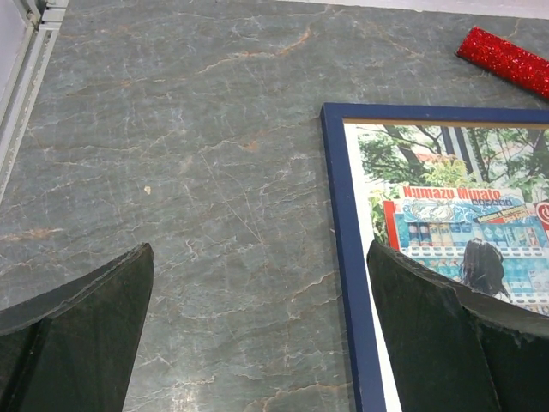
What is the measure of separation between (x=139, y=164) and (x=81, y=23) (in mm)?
248

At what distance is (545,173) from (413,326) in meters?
0.444

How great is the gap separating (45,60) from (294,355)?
0.467 metres

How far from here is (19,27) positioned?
1.695ft

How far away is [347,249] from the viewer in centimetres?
37.5

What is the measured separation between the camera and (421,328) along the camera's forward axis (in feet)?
0.333

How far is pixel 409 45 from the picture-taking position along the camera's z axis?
1.761 ft

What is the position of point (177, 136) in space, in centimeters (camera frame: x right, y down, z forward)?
(-11.4, -8.0, 43.2)

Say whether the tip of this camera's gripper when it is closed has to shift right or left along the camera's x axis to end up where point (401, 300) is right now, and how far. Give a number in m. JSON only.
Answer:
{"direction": "right", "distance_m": 0.044}

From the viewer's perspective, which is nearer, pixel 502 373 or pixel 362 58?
pixel 502 373

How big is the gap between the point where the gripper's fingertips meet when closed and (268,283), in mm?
224

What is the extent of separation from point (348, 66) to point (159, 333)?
0.406 metres

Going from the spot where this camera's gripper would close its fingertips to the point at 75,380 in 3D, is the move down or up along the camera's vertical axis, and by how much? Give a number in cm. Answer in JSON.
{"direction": "down", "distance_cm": 2.2}

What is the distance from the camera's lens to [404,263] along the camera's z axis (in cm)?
11.9

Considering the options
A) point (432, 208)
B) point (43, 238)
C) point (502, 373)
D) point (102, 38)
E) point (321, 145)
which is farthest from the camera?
point (102, 38)

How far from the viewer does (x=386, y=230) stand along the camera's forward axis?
0.391 meters

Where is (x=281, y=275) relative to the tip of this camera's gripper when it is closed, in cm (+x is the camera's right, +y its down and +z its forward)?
(1.2, 5.1, 22.1)

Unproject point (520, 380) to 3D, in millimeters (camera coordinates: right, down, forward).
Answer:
(42, 30, 63)

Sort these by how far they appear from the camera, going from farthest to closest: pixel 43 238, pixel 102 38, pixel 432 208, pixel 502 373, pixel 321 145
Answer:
pixel 102 38
pixel 321 145
pixel 432 208
pixel 43 238
pixel 502 373

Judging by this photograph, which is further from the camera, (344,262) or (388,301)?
(344,262)

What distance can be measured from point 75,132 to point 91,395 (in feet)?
1.309

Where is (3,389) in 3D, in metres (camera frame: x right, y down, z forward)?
(-0.047, 0.031, 0.062)

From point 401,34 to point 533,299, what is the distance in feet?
1.283

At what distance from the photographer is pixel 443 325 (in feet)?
0.293

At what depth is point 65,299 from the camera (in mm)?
89

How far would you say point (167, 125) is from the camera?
437mm

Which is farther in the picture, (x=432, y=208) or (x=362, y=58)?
(x=362, y=58)
